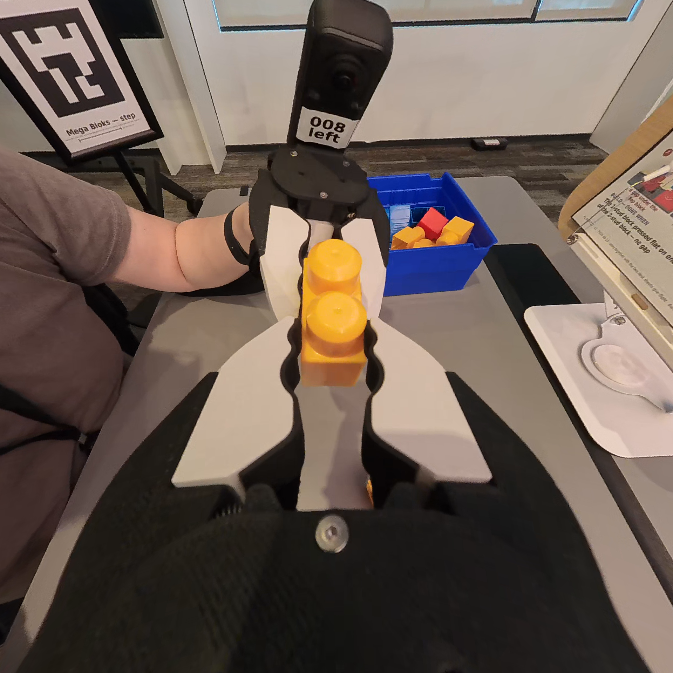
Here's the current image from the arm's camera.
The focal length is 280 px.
The grey bench at <455, 327> or the point at <89, 220>: which one is farther away from the camera? The grey bench at <455, 327>
The point at <539, 625> or the point at <45, 207>: which one is farther away from the camera? The point at <45, 207>
The point at <571, 125> or the point at <653, 151>: which one is farther away from the camera? The point at <571, 125>
The point at <266, 466> or the point at <5, 52>: which one is farther away from the camera? The point at <5, 52>
Judging from the image, how far is the grey bench at <455, 327> from the point at <571, 125>? Roughly 134.5 inches
In three-dimensional space, how far apart are the point at <539, 625> and the point at <653, 151>? Roughly 17.5 inches
